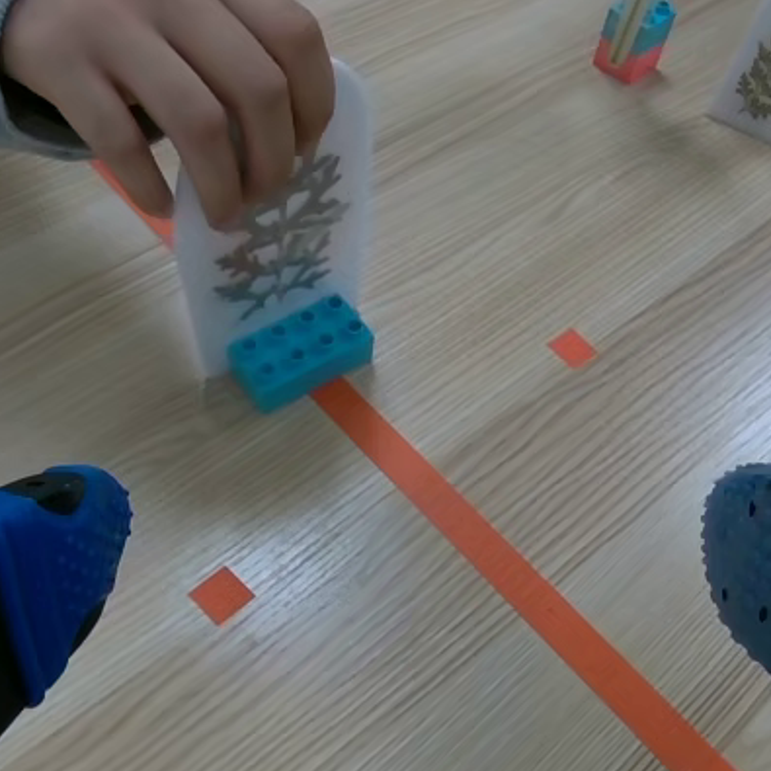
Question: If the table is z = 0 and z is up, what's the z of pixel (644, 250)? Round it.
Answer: 0 centimeters

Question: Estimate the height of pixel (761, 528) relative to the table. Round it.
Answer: 22 centimeters

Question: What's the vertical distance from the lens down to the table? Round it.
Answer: 30 centimeters

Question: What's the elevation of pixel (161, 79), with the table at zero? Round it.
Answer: 16 centimeters

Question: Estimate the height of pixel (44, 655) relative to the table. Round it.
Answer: 21 centimeters

